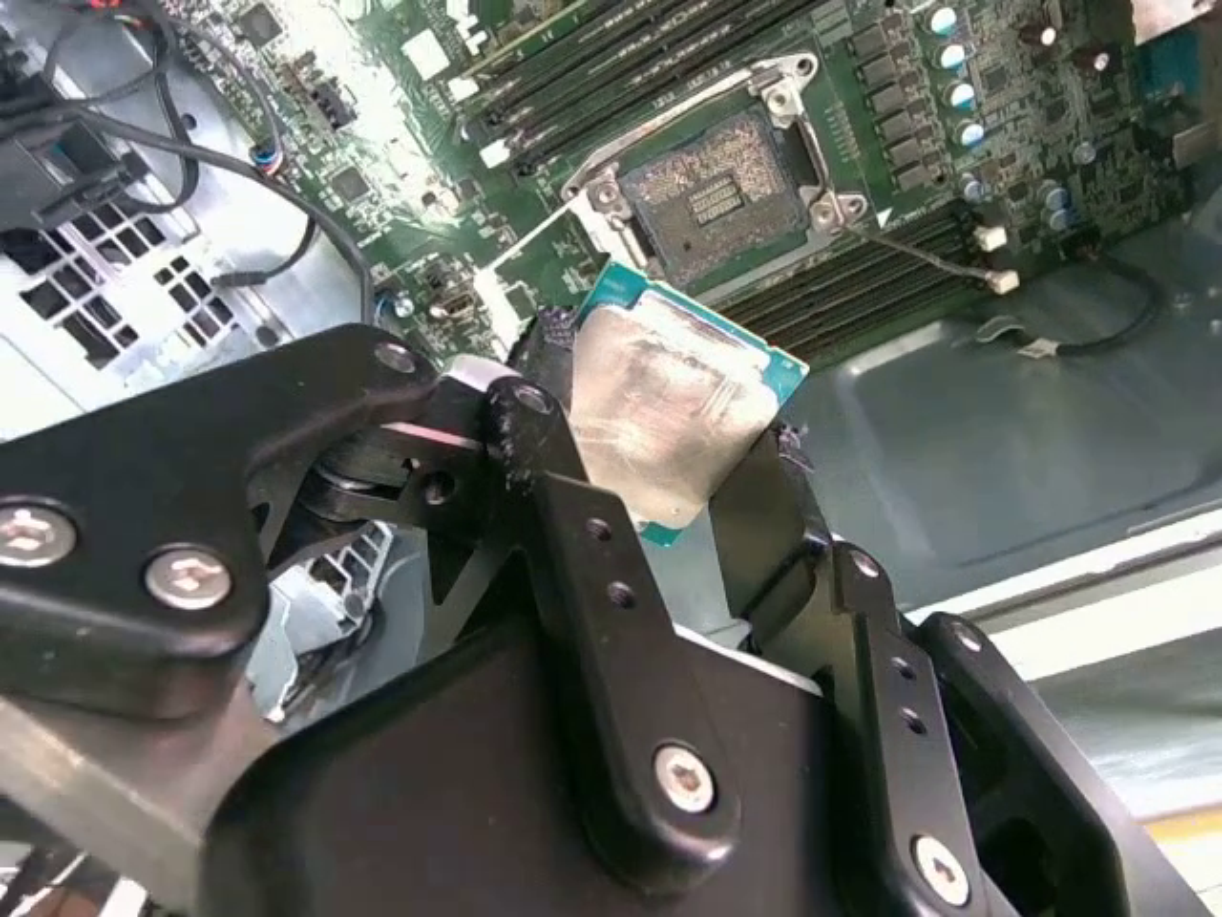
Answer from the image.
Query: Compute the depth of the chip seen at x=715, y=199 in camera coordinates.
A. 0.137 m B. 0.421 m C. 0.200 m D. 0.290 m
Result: D.
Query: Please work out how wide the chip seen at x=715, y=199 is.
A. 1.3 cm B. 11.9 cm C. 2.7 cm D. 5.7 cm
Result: D.
